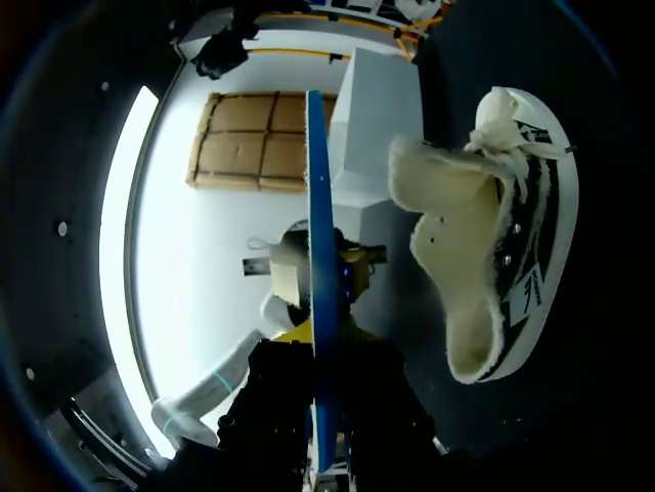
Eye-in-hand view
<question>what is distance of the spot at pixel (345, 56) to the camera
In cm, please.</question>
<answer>101cm.</answer>
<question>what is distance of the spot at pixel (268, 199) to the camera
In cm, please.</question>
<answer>150cm.</answer>
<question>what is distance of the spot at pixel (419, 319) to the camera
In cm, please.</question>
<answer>30cm.</answer>
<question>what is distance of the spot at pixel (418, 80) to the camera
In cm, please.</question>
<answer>32cm.</answer>
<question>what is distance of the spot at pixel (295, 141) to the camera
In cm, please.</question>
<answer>137cm.</answer>
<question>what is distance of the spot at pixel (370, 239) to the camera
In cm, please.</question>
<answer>59cm.</answer>
